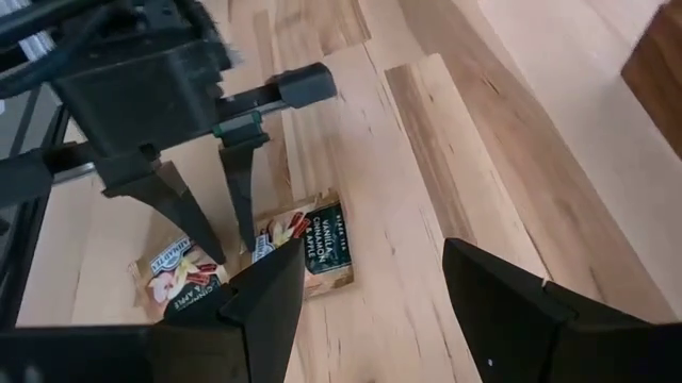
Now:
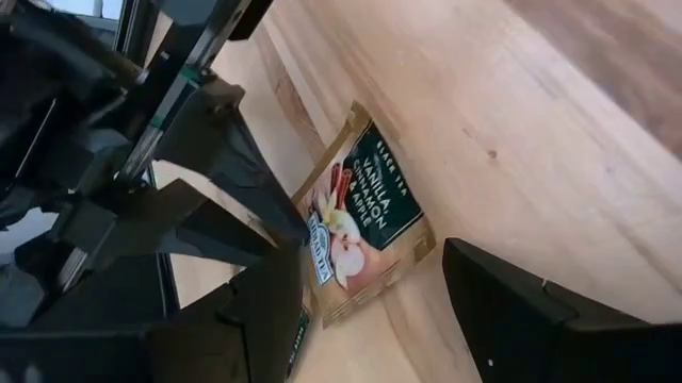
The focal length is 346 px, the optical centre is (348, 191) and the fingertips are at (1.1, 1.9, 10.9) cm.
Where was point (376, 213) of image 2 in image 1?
[320, 252]
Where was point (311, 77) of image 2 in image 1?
[303, 153]
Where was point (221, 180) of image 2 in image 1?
[233, 184]
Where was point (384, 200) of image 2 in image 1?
[328, 247]
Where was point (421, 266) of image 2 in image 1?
[334, 292]
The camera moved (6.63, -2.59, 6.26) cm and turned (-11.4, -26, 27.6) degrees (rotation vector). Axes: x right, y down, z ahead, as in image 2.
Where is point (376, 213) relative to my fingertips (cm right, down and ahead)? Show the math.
Match in image 1: (320, 252)
Lens distortion: small
Without the rotation = (320, 252) rotated by (11.4, 26, -27.6) degrees = (494, 153)
Disparity in x = 494 − 376 = 118 px
Pixels from centre = 494 − 348 = 146 px
Depth = (focal length × move right − pixels from centre × move ahead) ÷ disparity = (346 × 6.63 − 146 × 6.26) ÷ 118 = (2293.98 − 913.96) ÷ 118 = 1380.02 ÷ 118 = 11.7 cm
Right of the camera = (x − centre x) × depth ÷ focal length = (376 − 348) × 11.7 ÷ 346 = 0.9 cm
Down from the camera = (y − centre y) × depth ÷ focal length = (213 − 191) × 11.7 ÷ 346 = 0.7 cm
From the fingertips = (right, down, depth) − fingertips = (0.9, 0.7, 11.7) − (1.1, 1.9, 10.9) = (-0.2, -1.2, 0.8) cm
Between the fingers? maybe
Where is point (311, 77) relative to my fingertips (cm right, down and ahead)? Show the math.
Match in image 1: (303, 153)
Lens distortion: small
Without the rotation = (303, 153) rotated by (11.4, 26, -27.6) degrees = (428, 68)
Disparity in x = 428 − 311 = 117 px
Pixels from centre = 428 − 348 = 80 px
Depth = (focal length × move right − pixels from centre × move ahead) ÷ disparity = (346 × 6.63 − 80 × 6.26) ÷ 117 = (2293.98 − 500.8) ÷ 117 = 1793.18 ÷ 117 = 15.3 cm
Right of the camera = (x − centre x) × depth ÷ focal length = (311 − 348) × 15.3 ÷ 346 = -1.6 cm
Down from the camera = (y − centre y) × depth ÷ focal length = (77 − 191) × 15.3 ÷ 346 = -5.0 cm
From the fingertips = (right, down, depth) − fingertips = (-1.6, -5.0, 15.3) − (1.1, 1.9, 10.9) = (-2.7, -6.9, 4.4) cm
Between the fingers? no
